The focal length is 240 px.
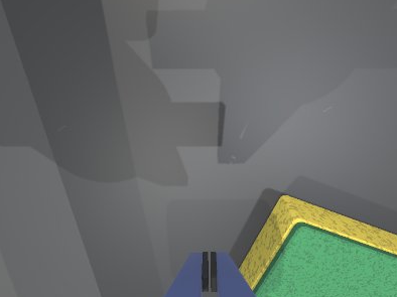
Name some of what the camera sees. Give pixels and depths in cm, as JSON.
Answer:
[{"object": "sponge", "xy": [346, 279], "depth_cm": 12.7}]

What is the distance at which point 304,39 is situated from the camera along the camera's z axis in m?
0.125

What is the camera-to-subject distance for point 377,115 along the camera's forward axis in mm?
133

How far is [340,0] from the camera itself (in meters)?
0.118

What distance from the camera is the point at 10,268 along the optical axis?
18.5 cm

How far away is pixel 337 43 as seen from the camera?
124 mm
